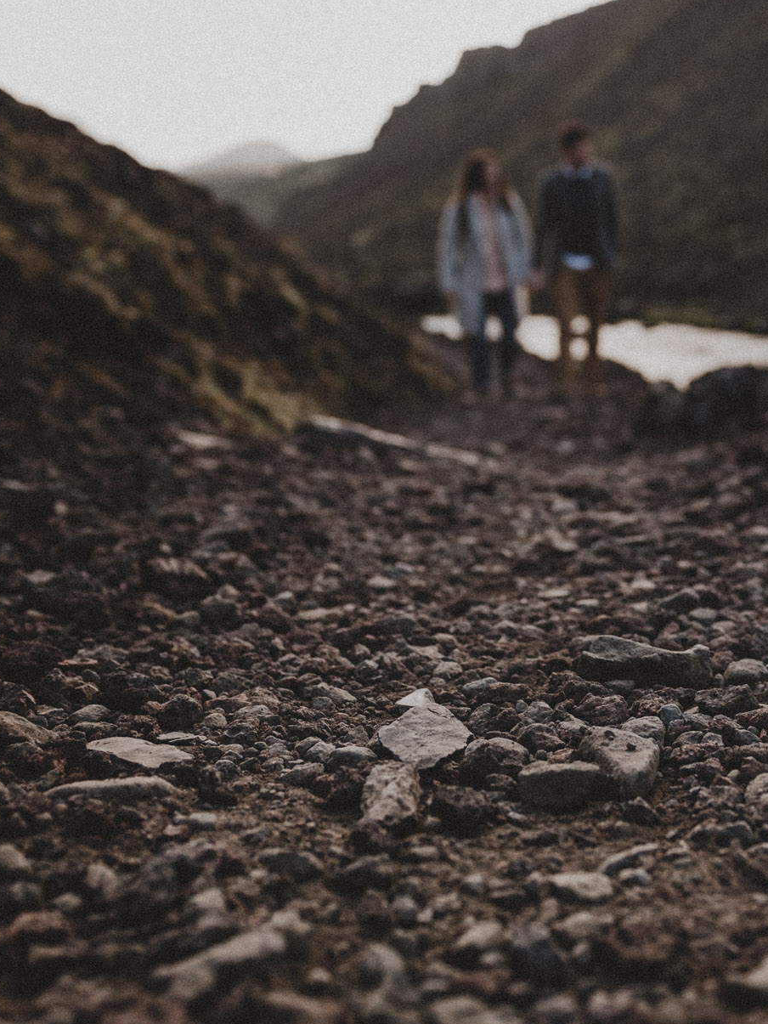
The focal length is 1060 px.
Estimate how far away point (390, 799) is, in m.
3.654
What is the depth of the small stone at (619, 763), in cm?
385.5
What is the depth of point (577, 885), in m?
3.092
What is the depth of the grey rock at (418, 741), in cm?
418.0
